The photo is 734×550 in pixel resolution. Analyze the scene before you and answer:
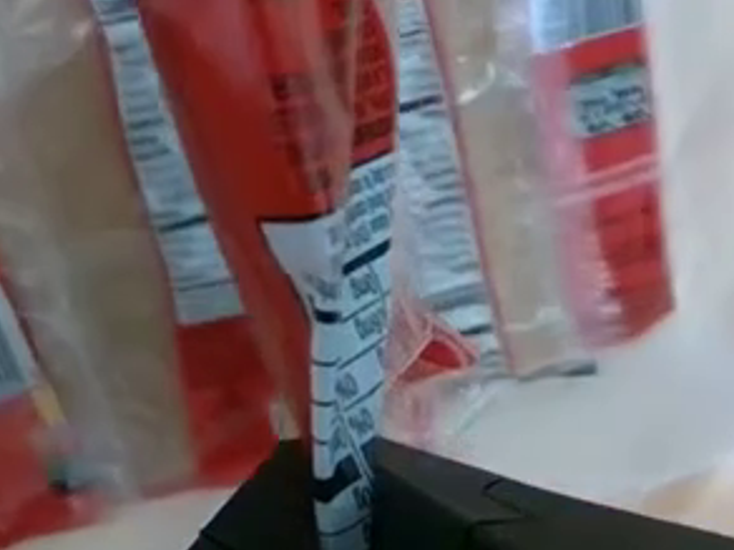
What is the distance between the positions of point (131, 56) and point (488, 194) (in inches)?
4.03

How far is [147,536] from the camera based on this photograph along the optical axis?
0.677ft

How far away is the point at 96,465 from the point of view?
0.640 feet

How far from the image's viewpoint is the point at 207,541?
2.79 inches

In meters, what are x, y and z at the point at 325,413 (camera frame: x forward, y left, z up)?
(0.085, 0.005, -0.014)

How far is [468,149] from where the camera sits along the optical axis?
0.740ft

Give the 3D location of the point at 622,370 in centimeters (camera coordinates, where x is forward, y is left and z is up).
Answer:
(26.3, -7.7, -3.0)

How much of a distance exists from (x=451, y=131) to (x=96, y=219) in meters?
0.096

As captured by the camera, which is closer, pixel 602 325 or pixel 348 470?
pixel 348 470

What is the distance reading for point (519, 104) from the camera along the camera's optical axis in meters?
0.227

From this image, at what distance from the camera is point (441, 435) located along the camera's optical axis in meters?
0.241

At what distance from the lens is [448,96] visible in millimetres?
221

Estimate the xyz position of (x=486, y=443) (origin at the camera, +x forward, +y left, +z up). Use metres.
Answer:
(0.247, -0.035, -0.050)

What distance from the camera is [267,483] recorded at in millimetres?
85

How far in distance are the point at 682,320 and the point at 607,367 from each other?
30mm

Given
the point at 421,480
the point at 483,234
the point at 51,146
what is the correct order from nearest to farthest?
the point at 421,480 < the point at 51,146 < the point at 483,234

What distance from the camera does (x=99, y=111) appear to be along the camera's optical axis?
18.2 centimetres

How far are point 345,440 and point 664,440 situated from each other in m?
0.213

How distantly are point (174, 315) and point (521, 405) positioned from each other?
112 millimetres

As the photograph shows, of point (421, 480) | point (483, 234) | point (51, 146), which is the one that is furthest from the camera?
point (483, 234)

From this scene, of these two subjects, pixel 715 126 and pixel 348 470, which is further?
pixel 715 126

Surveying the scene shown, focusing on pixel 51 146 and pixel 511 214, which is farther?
pixel 511 214

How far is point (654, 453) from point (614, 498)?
19mm
